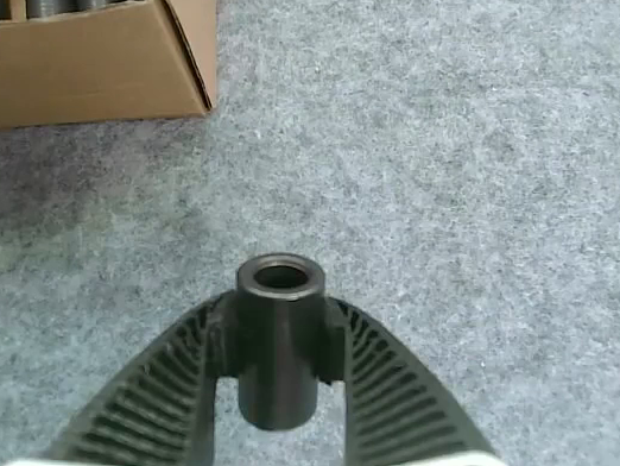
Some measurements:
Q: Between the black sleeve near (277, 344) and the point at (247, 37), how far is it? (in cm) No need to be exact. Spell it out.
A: Fourteen centimetres
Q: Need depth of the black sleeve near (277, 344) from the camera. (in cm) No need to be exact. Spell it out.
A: Twelve centimetres
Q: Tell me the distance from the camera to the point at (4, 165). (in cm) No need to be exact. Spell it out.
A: Twenty centimetres
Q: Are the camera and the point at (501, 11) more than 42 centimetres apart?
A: No
